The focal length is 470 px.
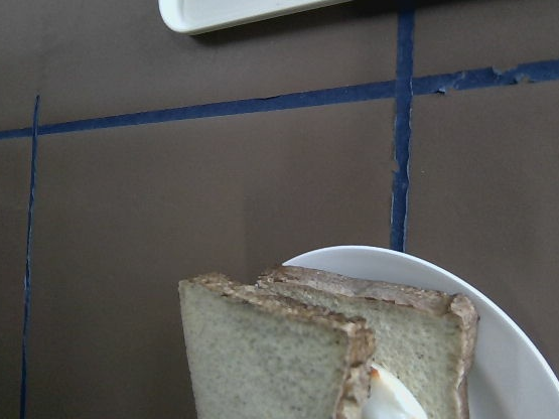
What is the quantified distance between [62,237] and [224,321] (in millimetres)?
323

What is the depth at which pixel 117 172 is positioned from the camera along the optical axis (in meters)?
0.41

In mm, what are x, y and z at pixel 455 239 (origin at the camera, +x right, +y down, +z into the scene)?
(92, 16, 241)

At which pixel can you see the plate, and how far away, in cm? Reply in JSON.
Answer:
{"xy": [514, 381], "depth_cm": 20.0}

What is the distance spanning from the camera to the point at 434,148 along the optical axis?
250 millimetres

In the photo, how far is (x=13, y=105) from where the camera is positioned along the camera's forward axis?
516 millimetres

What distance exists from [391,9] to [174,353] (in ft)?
0.92

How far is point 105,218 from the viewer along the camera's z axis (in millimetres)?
414

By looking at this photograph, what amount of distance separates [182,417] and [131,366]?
66 millimetres

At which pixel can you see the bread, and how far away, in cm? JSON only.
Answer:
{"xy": [273, 371], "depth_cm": 16.6}

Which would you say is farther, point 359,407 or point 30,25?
point 30,25

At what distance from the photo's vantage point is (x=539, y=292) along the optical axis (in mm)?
219

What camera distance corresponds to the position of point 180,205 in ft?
1.18

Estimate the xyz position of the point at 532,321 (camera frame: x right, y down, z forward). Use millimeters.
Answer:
(121, 54, 220)

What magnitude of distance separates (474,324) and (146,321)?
263mm

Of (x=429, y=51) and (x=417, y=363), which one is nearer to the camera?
(x=417, y=363)

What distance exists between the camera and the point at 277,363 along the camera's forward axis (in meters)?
0.16

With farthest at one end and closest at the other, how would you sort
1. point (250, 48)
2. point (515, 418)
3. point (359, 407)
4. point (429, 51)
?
point (250, 48), point (429, 51), point (515, 418), point (359, 407)

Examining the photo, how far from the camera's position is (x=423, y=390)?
206 millimetres
